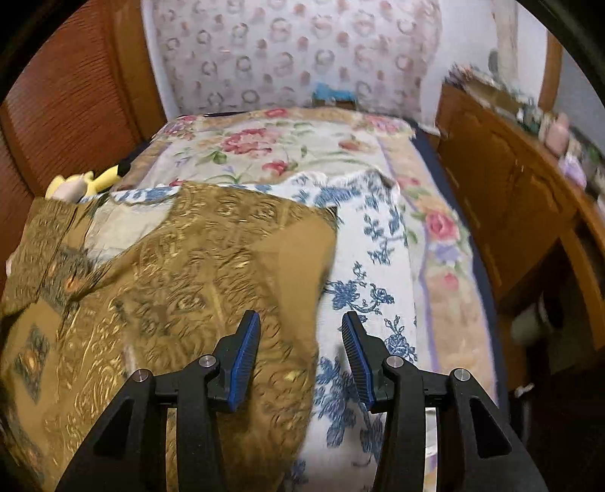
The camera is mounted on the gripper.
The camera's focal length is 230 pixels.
What's farther from the viewpoint: the point at (250, 232) or the point at (132, 101)? Tell me briefly. -> It would be the point at (132, 101).
Would you say the point at (263, 198) is behind the point at (281, 141), depth-wise, from the camera's view? Yes or no? -> no
Report the depth difference of the point at (367, 140) with respect to the point at (193, 378). [cm] Tell me briefly. -> by 78.1 centimeters
I need the actual distance from the point at (132, 101) to the point at (235, 385), not the on-screen one. [cm] Tell me briefly. -> approx 148.5 centimeters
